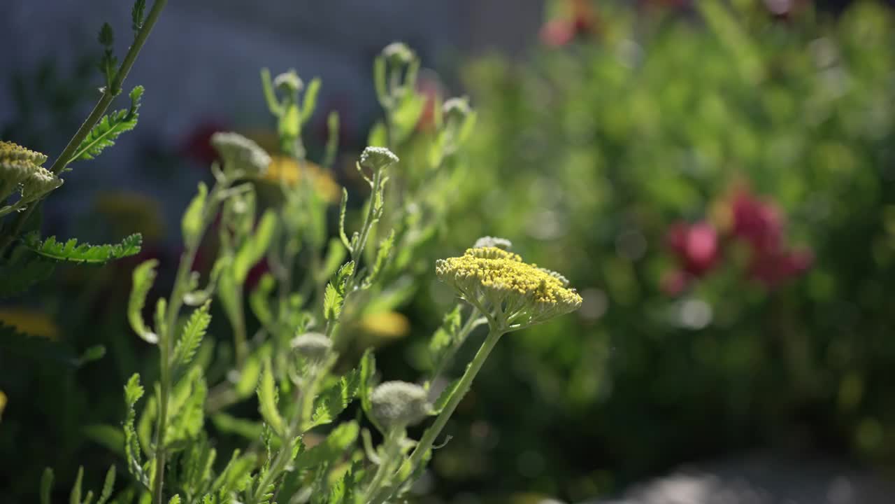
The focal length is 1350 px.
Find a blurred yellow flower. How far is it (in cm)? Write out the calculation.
Position in the image: (294, 175)
Edges: (269, 165), (341, 189)
Apparent size = sqrt((341 - 269)^2 + (189 - 165)^2) = 76 px
Real size ≈ 4.9 cm
Depth = focal length * real size / apparent size = 1350 * 4.9 / 76 = 87.0 cm
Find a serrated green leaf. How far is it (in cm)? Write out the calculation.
Position in the image: (82, 249)
Edges: (22, 243), (139, 250)
Apparent size = sqrt((139 - 22)^2 + (250 - 243)^2) = 117 px
Real size ≈ 4.3 cm
Depth = focal length * real size / apparent size = 1350 * 4.3 / 117 = 49.6 cm
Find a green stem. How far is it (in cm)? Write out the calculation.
Position in the image: (171, 331)
Edges: (152, 500), (214, 185)
Apparent size = sqrt((214 - 152)^2 + (500 - 185)^2) = 321 px
Real size ≈ 12.7 cm
Depth = focal length * real size / apparent size = 1350 * 12.7 / 321 = 53.4 cm
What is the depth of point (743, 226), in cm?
118.7
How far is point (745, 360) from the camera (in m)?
1.309
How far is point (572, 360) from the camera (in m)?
1.285
